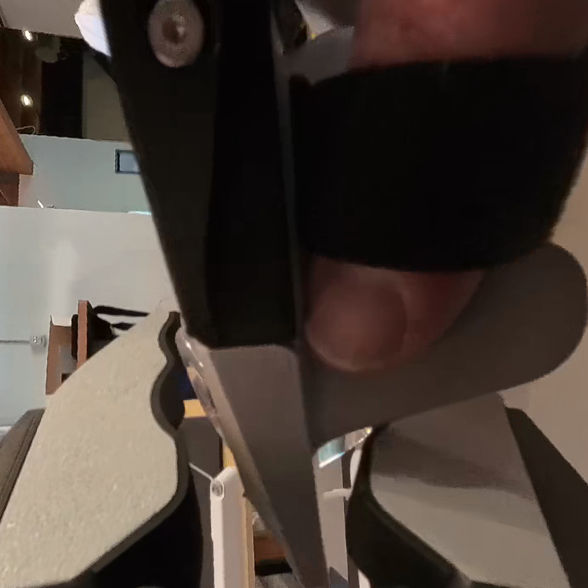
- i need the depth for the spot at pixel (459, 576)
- About 5.8 centimetres
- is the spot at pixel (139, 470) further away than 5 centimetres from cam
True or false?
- True
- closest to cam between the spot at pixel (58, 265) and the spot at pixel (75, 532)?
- The spot at pixel (75, 532)
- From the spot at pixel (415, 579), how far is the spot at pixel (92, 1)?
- About 319.9 centimetres
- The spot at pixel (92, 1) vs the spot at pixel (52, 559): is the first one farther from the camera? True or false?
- True
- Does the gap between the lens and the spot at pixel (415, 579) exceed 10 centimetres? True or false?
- False
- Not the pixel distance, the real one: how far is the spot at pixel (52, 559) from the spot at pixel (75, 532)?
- About 0.5 centimetres
